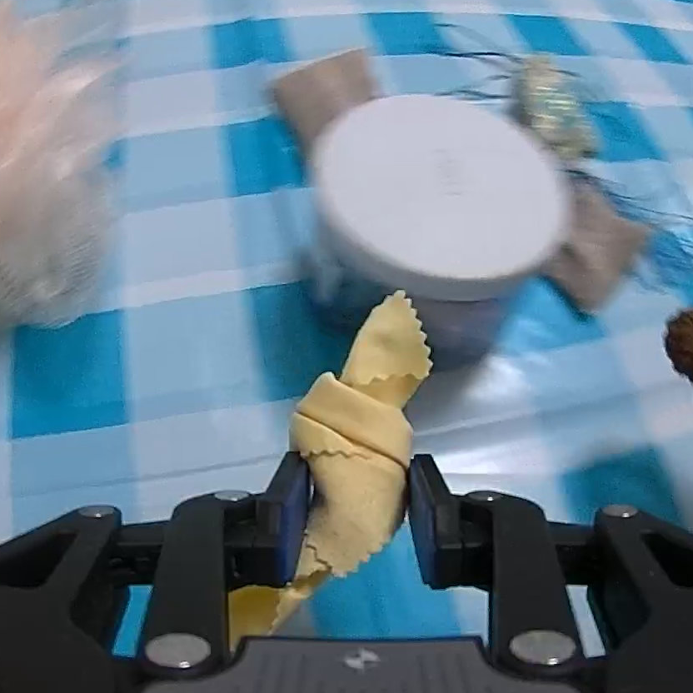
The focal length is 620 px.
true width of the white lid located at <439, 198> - 10 centimeters
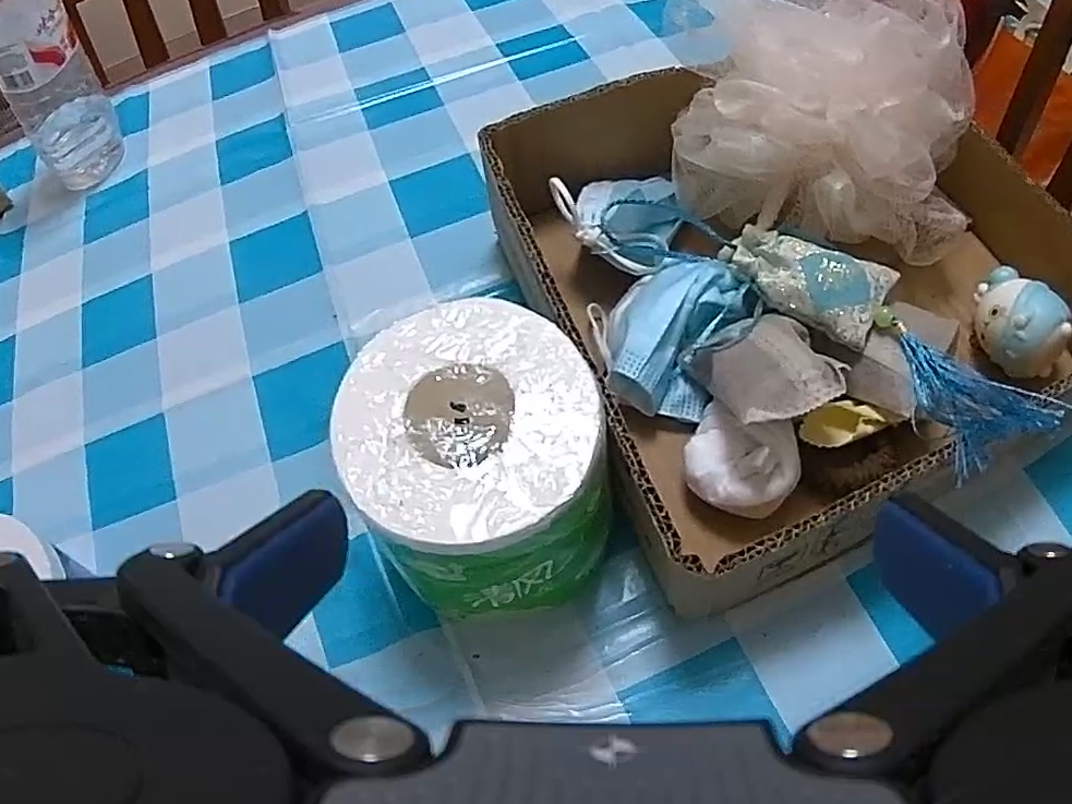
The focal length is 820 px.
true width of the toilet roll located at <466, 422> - 9 centimeters
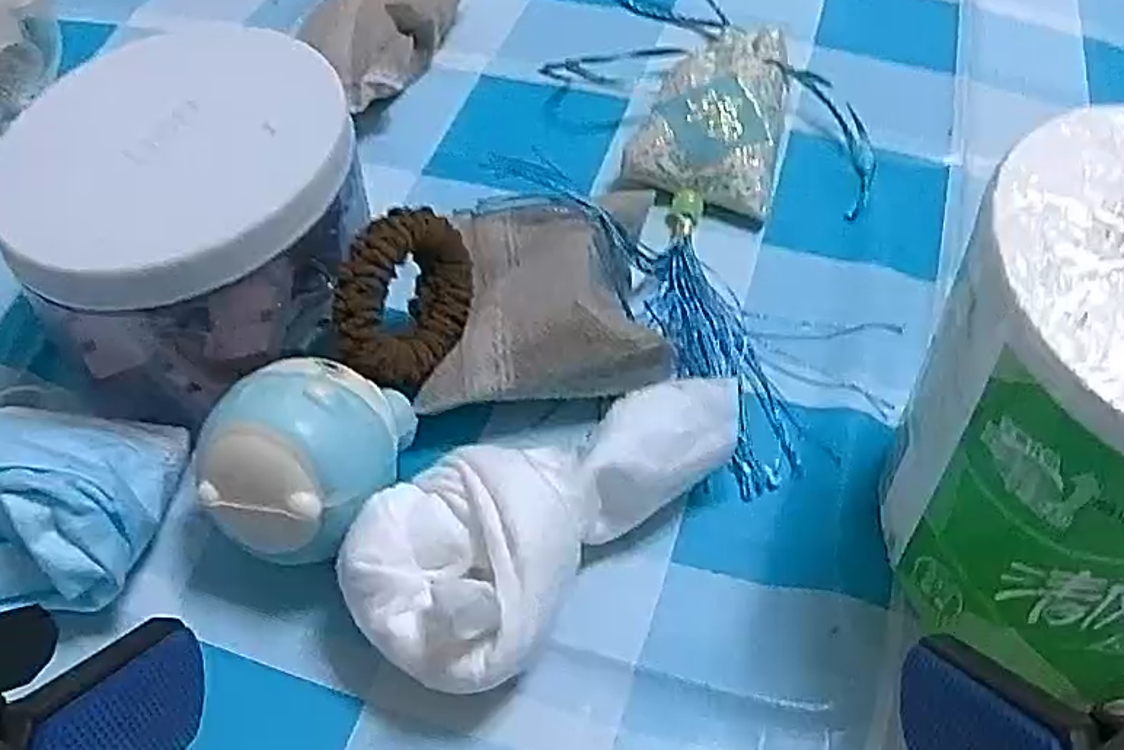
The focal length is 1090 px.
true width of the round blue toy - 4 centimeters
